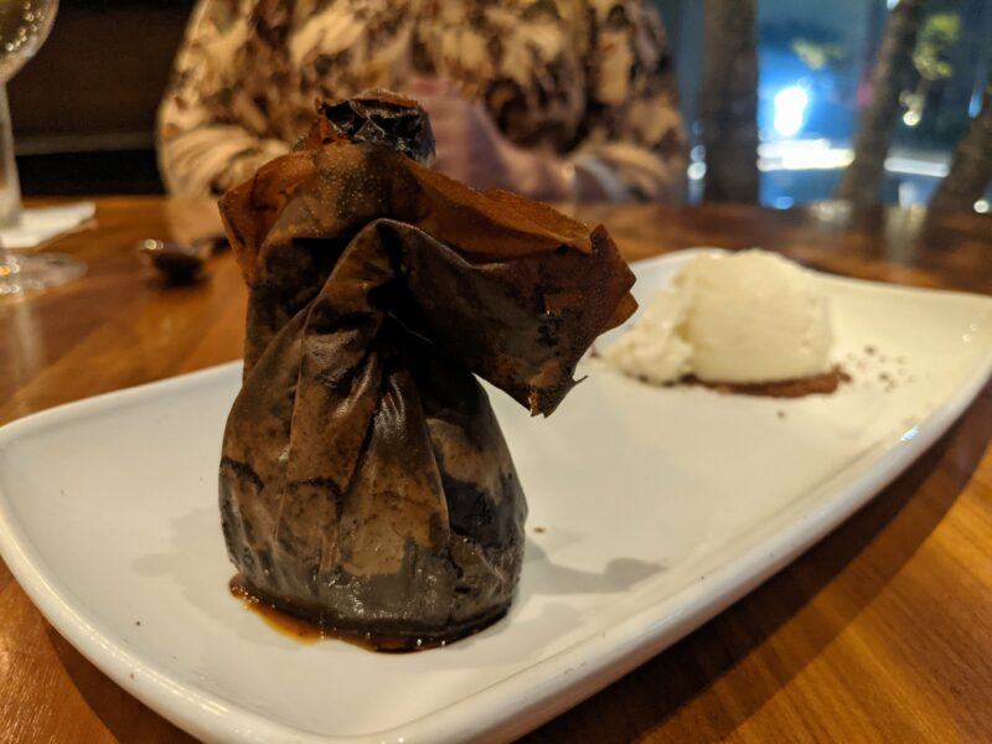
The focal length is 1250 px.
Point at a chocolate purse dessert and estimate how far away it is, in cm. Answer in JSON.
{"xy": [394, 373], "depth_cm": 23.0}
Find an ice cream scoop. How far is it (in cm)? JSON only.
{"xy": [732, 324], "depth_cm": 38.4}
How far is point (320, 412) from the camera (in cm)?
22.3
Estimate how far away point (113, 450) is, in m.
0.27
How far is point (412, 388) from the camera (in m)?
0.23
